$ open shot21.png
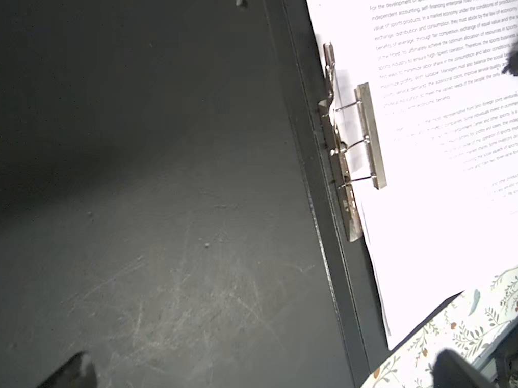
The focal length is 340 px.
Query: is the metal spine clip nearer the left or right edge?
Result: Right.
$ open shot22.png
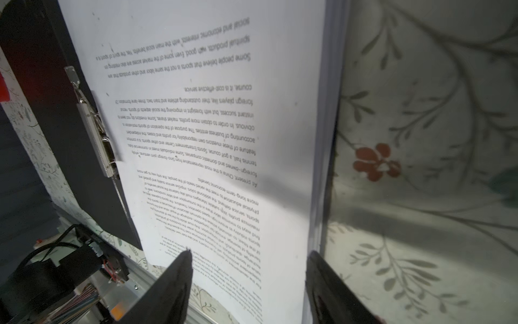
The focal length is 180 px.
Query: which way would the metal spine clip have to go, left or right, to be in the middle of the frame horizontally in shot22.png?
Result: Right.
